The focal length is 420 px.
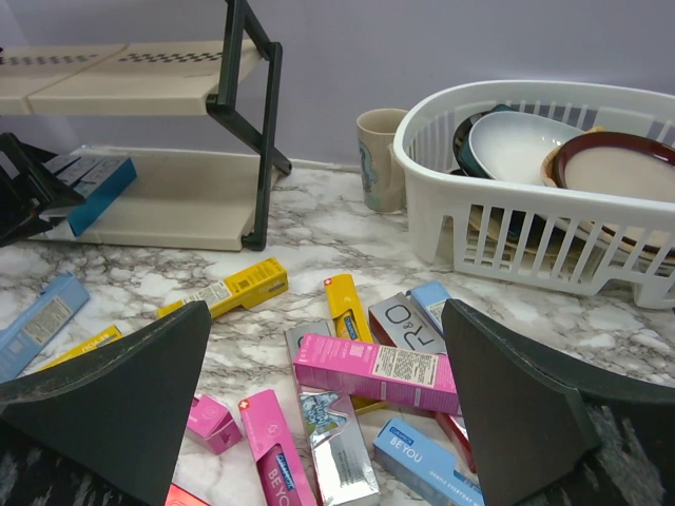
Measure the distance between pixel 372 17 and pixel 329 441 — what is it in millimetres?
605

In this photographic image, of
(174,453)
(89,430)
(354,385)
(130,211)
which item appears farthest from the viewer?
(130,211)

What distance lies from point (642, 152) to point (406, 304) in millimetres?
385

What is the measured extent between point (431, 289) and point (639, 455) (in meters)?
0.445

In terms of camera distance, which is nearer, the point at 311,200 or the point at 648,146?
the point at 648,146

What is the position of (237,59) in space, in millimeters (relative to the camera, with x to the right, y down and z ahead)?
(-122, -234, 491)

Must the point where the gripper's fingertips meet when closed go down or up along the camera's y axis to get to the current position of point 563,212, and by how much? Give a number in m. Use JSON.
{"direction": "up", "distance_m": 0.064}

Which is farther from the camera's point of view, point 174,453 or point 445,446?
point 445,446

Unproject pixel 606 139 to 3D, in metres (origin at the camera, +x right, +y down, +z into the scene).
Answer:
(0.356, -0.155, 0.548)

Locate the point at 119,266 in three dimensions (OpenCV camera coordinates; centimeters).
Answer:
(-32.8, 1.6, 61.2)

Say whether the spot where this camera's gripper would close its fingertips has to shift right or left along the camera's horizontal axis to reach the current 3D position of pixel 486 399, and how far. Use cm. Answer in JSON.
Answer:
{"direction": "right", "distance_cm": 4.3}

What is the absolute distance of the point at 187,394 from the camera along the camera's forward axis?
12.7cm

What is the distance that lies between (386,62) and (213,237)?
0.398 m

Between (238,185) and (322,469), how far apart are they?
50.4cm

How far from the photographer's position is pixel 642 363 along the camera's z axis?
0.439 metres

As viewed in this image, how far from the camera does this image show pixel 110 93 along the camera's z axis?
1.619 feet

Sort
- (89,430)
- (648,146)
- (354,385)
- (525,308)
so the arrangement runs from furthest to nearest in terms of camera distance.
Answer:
(648,146) → (525,308) → (354,385) → (89,430)

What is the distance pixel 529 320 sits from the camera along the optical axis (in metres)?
0.490

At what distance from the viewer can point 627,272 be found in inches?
17.96

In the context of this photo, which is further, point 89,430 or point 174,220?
point 174,220

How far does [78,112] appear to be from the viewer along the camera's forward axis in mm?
495

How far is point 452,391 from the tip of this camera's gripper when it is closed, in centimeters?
24.5

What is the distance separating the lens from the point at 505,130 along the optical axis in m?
0.579

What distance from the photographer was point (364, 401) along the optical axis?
400 mm

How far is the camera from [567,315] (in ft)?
1.616

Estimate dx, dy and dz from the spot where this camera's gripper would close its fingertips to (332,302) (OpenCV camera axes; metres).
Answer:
(-0.003, 0.035, 0.337)

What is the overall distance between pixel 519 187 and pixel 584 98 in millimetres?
323
